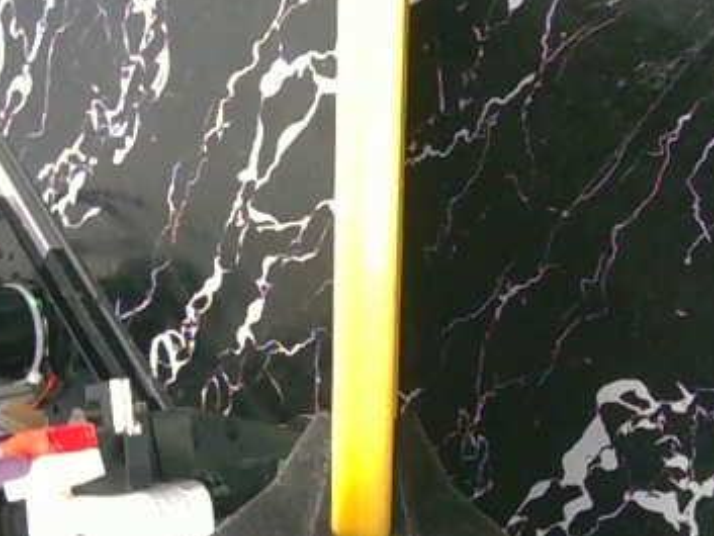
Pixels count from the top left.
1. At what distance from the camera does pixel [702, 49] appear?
27.9 cm.
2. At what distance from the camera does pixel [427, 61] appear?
35.2 cm.
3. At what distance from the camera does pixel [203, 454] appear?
29.8 cm.
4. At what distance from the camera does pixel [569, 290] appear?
31.5 cm.
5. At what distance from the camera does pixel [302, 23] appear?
39.9 cm.
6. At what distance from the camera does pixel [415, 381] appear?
36.7 cm.
